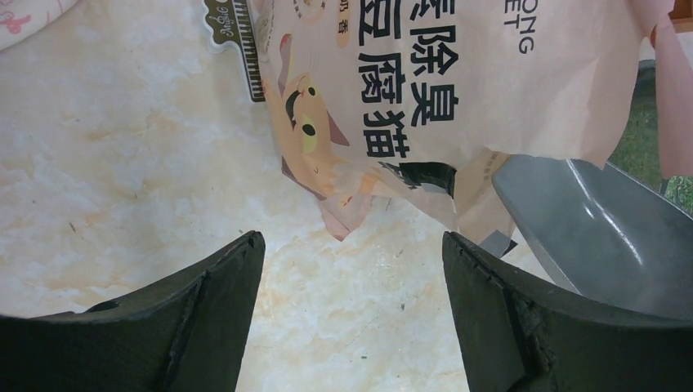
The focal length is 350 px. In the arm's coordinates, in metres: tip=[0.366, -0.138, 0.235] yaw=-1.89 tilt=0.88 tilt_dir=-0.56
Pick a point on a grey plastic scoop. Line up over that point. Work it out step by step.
Grey plastic scoop: at (607, 234)
Where the gripper would land: (292, 211)
Error right in the picture ≈ 0.168 m
Error up in the picture ≈ -0.005 m
Picture right, in the arm's axes = (cos(yaw), sin(yaw)) = (cos(-1.89), sin(-1.89)) = (-0.314, -0.949)
Picture up, in the arm's axes = (-sin(yaw), cos(yaw)) = (0.949, -0.314)
Move = error right × picture right + error up × picture up = 0.168 × (-0.314, -0.949) + (-0.005) × (0.949, -0.314) = (-0.057, -0.158) m
Target = tip + move = (0.366, -0.138) + (-0.057, -0.158) = (0.309, -0.296) m
Length of the move = √((-0.057)² + (-0.158)²) = 0.168 m
Already lined up (within 0.02 m)? 0.168 ≥ 0.02, so no
